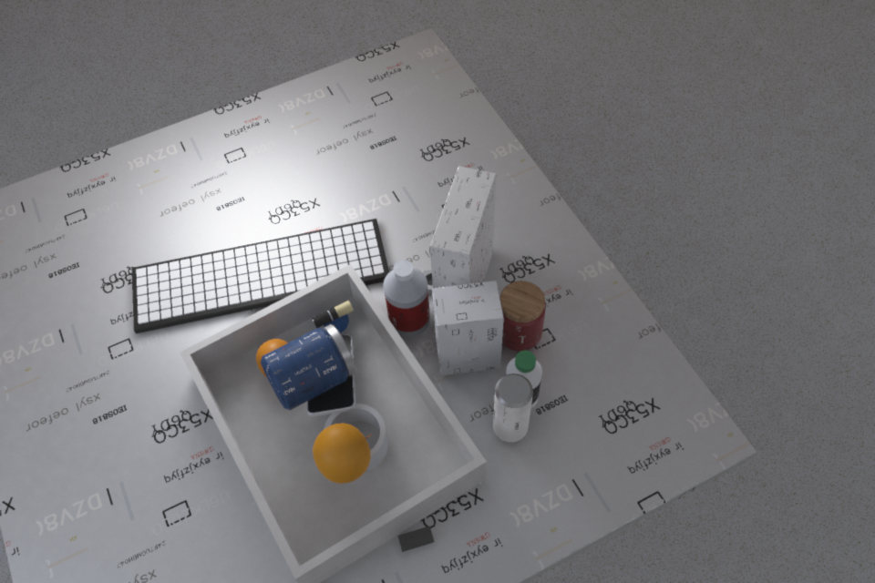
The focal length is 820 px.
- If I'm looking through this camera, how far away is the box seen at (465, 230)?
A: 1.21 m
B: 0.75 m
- A
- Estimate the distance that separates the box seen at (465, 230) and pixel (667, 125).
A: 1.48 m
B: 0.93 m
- A
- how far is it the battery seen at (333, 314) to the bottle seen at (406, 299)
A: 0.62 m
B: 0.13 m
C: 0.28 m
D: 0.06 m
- B
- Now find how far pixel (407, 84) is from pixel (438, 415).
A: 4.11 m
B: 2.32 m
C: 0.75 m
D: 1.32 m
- C
